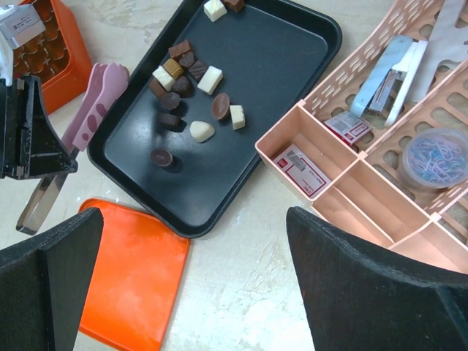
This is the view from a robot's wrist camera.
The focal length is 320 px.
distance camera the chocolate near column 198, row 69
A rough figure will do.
0.46 m
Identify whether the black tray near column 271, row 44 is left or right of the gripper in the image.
right
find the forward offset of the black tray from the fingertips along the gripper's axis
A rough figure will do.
0.35 m
